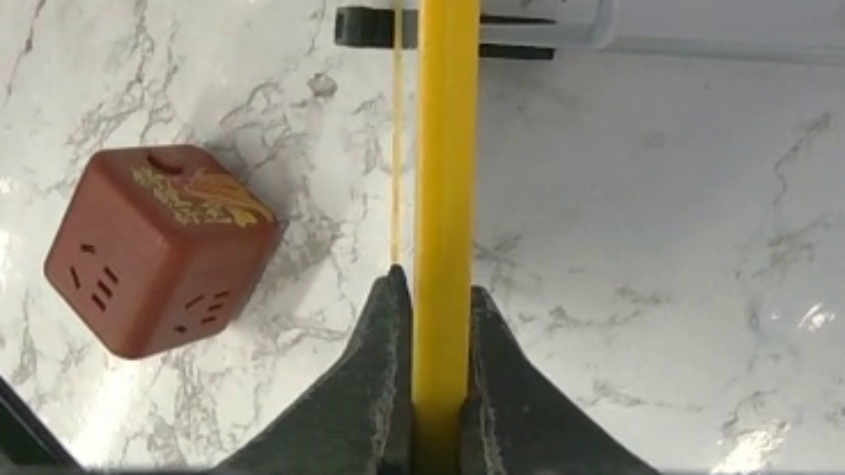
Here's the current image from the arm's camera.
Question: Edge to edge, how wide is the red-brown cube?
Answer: My estimate is 7.5 centimeters.

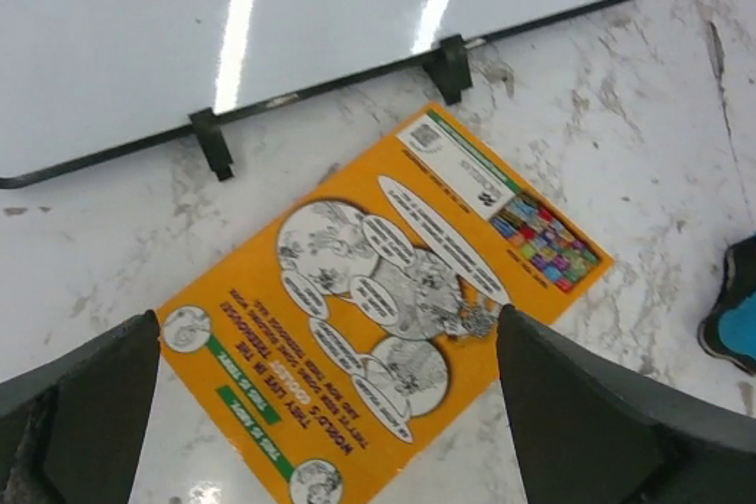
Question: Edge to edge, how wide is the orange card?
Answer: My estimate is 12.7 centimeters.

